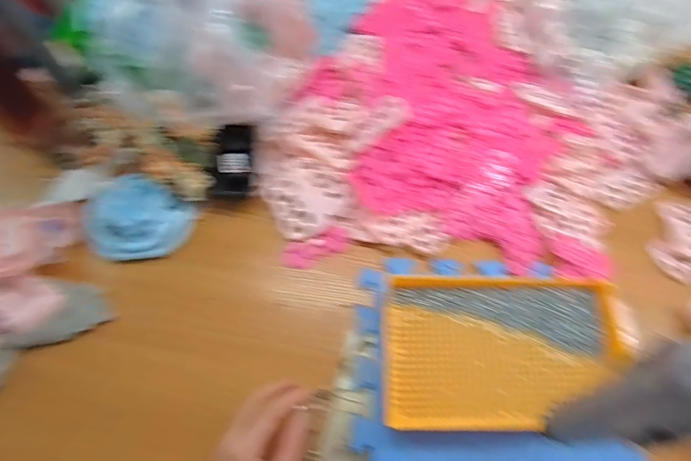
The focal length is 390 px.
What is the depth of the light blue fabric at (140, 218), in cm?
44.8
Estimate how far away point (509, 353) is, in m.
0.388
